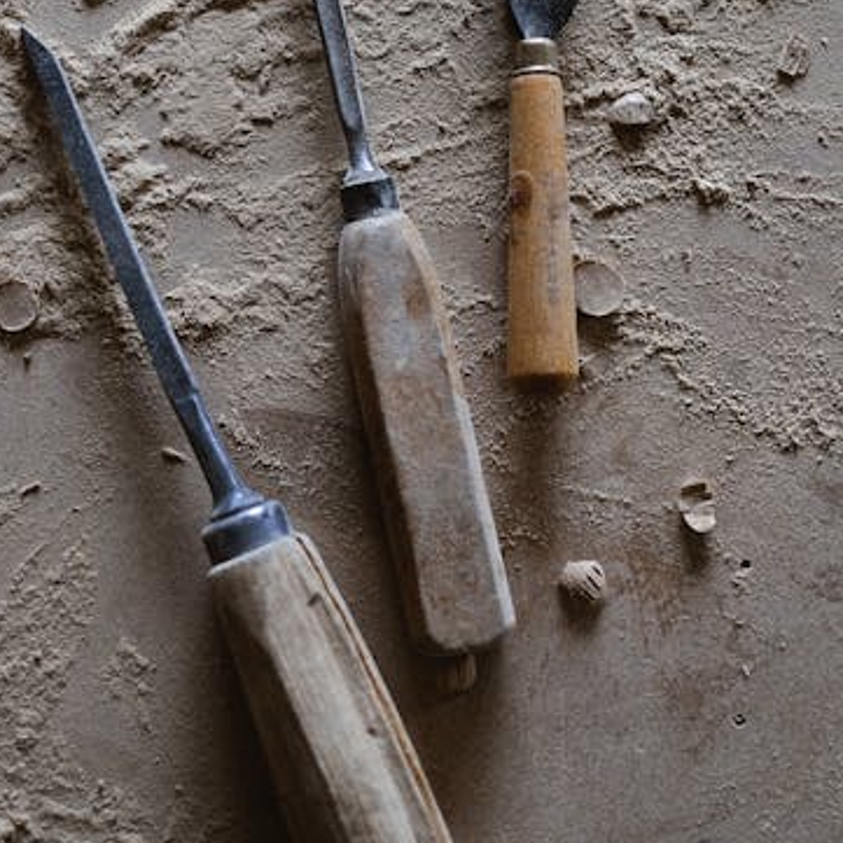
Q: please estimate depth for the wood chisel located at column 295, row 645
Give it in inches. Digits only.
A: 23.8
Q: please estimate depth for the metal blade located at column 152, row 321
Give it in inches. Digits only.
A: 25.1
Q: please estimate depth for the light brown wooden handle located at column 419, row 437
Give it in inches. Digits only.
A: 25.0
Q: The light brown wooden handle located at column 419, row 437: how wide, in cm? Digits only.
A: 2.9
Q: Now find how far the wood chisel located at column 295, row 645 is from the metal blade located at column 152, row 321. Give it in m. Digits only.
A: 0.104
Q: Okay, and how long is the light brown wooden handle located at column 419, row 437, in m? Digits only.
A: 0.129
